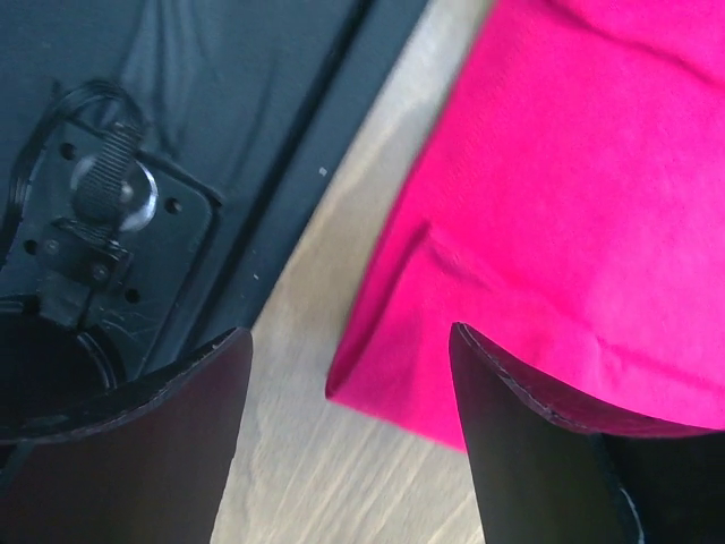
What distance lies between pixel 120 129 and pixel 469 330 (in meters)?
0.147

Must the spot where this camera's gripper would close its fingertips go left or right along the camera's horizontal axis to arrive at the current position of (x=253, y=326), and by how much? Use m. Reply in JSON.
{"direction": "left", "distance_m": 0.042}

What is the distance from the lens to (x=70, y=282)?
0.602ft

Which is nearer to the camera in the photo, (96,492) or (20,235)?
(96,492)

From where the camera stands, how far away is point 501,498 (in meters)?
0.094

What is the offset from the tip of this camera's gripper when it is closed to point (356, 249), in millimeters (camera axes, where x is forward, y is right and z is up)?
(33, 2, 29)

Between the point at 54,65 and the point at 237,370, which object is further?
the point at 54,65

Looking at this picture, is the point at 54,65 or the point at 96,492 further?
the point at 54,65

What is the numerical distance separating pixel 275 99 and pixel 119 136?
0.201 feet

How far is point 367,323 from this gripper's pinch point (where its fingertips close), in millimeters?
36

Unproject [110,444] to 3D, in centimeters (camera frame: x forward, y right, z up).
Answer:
(6.7, -3.8, -2.6)

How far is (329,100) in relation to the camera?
0.554 feet

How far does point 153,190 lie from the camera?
6.94 inches

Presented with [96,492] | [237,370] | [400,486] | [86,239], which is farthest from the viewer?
[400,486]

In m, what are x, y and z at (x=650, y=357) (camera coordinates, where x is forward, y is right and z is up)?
(0.194, 0.125, -0.036)

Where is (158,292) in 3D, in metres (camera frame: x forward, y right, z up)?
(0.187, -0.087, -0.007)

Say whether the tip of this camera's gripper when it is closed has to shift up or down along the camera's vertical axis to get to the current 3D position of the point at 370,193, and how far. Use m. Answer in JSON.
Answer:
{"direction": "up", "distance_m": 0.051}

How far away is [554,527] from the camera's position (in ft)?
0.231

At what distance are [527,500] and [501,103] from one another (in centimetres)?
13.8

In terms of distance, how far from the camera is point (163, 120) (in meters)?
0.167

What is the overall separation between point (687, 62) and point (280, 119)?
152 mm

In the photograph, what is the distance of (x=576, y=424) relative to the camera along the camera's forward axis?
0.215 ft

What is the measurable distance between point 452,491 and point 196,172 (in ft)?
0.599

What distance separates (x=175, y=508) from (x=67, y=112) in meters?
0.150

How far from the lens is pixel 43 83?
6.33 inches

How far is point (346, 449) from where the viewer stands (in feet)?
0.675

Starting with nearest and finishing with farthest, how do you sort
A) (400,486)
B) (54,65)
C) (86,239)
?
(54,65)
(86,239)
(400,486)
